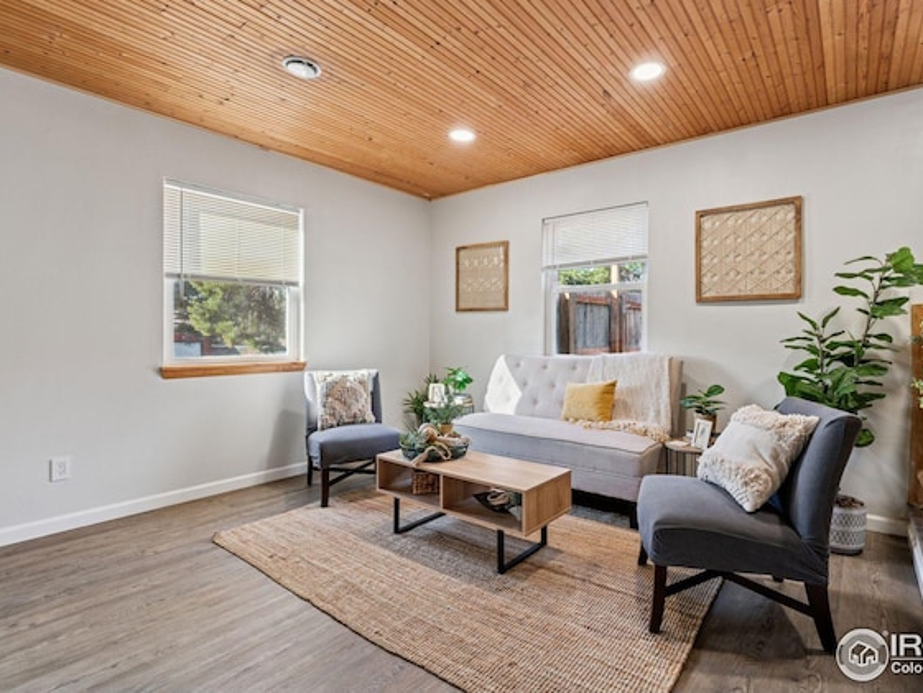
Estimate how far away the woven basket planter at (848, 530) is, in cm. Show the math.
Edges: (848, 506), (848, 555)
Physical size ≈ 26.5 cm
Size in the image = 555 - 506 = 49 px
Focal length ≈ 490 px
Distance = focal length × physical size / size in the image = 490 × 26.5 / 49 = 265.0 cm
